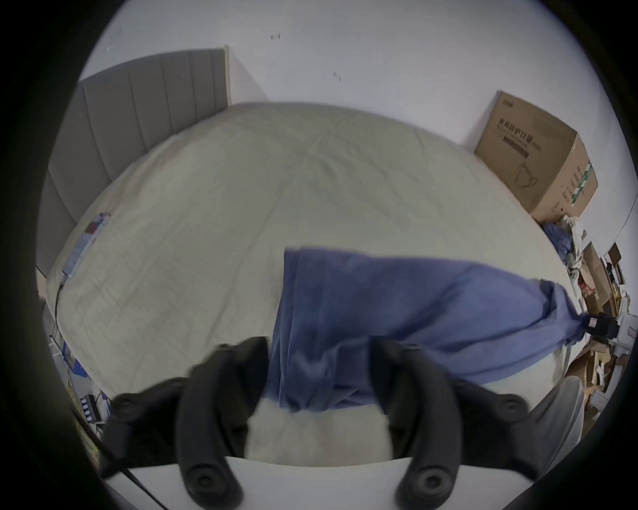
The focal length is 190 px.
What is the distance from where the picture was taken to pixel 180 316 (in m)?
0.14

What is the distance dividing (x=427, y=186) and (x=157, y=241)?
0.48m

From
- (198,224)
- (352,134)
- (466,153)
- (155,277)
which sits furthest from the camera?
(466,153)

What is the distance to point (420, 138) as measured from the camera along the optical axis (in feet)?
1.93

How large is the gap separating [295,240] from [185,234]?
14.3 cm

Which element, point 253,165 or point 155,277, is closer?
point 155,277

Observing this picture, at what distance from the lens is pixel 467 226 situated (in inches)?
10.81

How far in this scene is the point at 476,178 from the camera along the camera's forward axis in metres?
0.46

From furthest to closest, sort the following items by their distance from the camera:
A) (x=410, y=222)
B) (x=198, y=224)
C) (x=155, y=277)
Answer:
(x=410, y=222) → (x=198, y=224) → (x=155, y=277)

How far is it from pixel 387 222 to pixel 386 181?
11.7 cm

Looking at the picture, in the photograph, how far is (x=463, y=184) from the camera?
0.39 m

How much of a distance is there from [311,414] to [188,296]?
15.2 cm

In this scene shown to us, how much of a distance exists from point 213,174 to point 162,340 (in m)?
0.27

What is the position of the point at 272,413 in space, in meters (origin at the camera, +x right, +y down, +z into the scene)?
(-0.035, 0.119, 0.107)

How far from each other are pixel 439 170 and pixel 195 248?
55.6cm

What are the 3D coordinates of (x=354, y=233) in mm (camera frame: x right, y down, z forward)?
(43, -27, 225)

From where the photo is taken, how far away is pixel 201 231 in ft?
0.67

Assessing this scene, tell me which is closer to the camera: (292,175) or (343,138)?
(292,175)

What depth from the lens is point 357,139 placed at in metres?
0.44

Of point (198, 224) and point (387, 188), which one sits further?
point (387, 188)

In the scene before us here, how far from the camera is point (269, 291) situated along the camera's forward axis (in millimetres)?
168

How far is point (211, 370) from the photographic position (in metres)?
0.06

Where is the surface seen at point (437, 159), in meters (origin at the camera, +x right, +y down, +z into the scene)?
(0.368, -0.302, 0.464)
